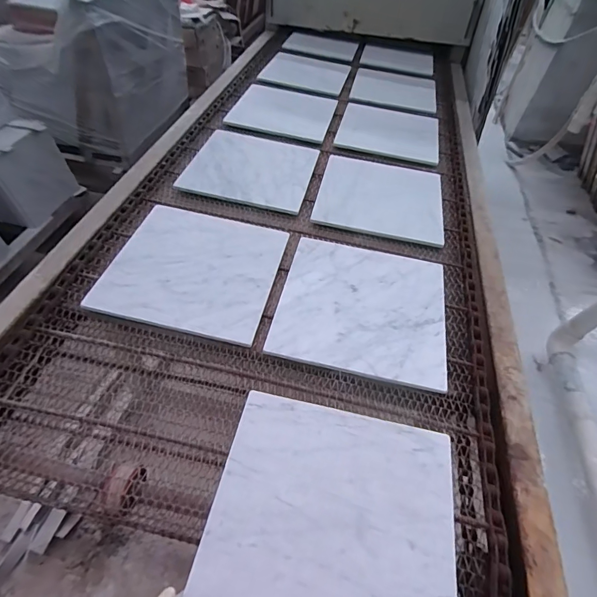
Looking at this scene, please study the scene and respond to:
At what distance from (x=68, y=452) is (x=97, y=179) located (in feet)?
5.244

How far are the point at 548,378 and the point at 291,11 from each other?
176.3cm

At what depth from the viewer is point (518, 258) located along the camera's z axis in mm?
2074

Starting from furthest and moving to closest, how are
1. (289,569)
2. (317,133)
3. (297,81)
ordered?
(297,81), (317,133), (289,569)

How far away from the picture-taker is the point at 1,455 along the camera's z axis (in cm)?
54.7

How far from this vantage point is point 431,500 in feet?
1.706

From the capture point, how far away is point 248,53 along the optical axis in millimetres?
1554

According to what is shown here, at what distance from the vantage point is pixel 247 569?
45.3 cm

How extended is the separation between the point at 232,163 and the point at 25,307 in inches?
22.38

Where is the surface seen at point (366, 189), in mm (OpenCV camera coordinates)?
(168, -270, 985)

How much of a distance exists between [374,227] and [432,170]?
1.096 ft

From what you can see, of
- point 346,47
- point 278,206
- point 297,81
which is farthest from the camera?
point 346,47

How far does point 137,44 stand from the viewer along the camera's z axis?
66.43 inches

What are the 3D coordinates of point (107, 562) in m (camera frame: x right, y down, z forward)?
(-0.496, 0.684, 1.030)

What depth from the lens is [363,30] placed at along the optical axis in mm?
1680

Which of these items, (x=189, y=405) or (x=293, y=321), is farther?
(x=293, y=321)

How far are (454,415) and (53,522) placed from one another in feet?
3.501

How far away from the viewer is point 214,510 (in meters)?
0.497

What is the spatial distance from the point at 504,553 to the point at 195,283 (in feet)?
2.019

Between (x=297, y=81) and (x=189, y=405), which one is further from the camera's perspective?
(x=297, y=81)

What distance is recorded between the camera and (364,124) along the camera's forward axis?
122.1 cm

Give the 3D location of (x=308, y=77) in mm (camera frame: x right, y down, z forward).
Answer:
(37, -802, 1444)

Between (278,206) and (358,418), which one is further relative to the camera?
(278,206)
